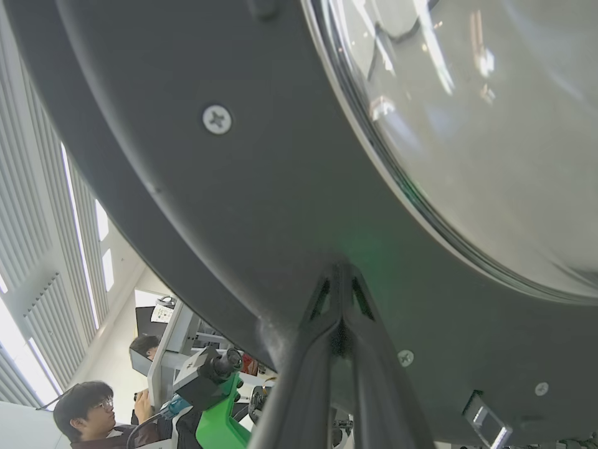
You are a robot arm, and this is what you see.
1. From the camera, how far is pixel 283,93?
0.102 m
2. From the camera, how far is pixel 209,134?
0.101 m
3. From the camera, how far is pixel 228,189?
0.105 m
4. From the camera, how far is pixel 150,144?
0.104 m
